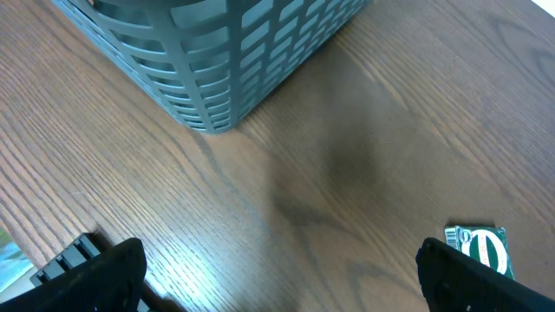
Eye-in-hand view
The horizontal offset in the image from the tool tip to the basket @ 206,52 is 41 millimeters to the left.
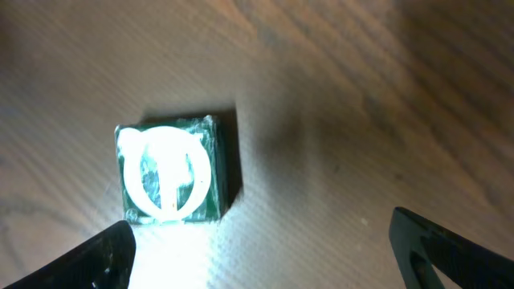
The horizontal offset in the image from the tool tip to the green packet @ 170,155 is 50 millimeters to the left.
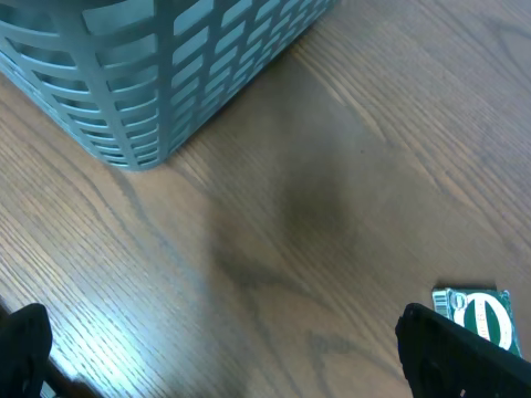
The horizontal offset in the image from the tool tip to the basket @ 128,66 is 41 millimeters to the left.
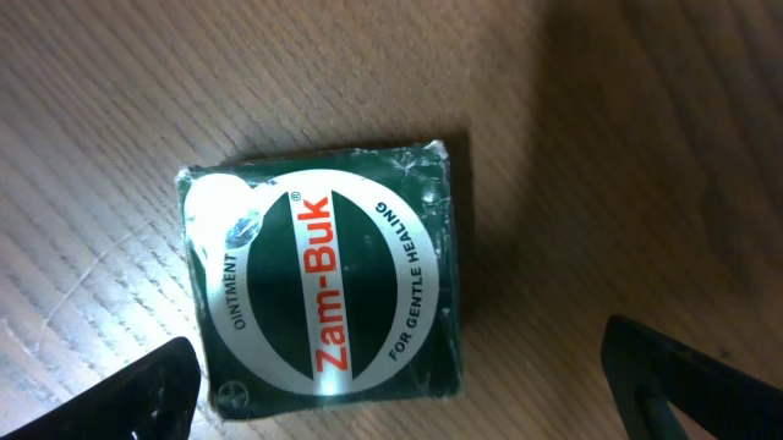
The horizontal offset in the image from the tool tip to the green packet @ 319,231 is 15 millimeters to the left.
